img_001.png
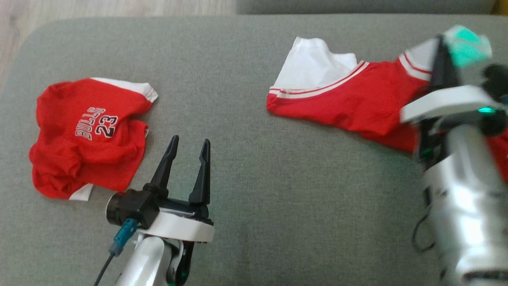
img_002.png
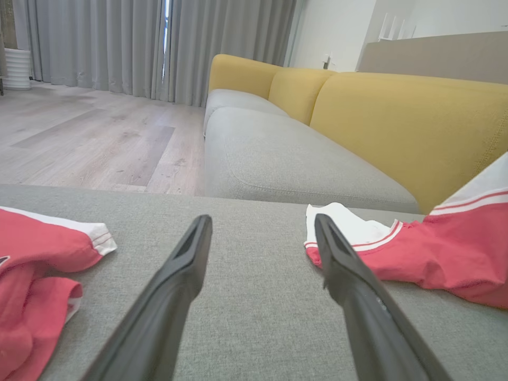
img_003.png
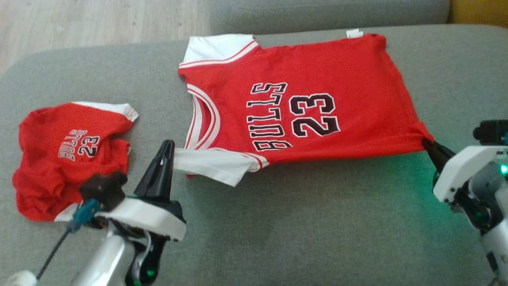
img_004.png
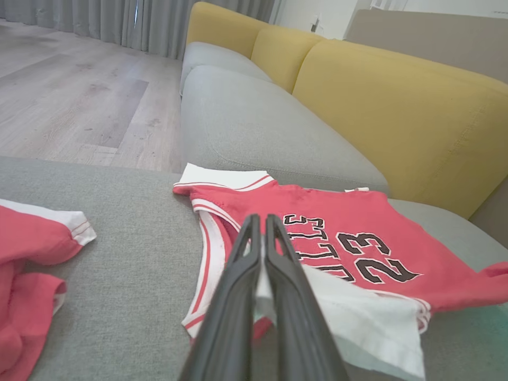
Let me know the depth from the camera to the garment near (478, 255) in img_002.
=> 27 cm
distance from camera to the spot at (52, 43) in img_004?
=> 232 cm
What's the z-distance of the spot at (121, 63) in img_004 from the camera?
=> 235 cm
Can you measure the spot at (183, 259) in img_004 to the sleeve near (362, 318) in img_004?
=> 18 cm
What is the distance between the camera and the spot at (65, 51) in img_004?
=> 220 cm
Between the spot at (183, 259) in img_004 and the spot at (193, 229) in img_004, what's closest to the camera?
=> the spot at (183, 259) in img_004
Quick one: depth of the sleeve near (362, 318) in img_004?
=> 12 cm
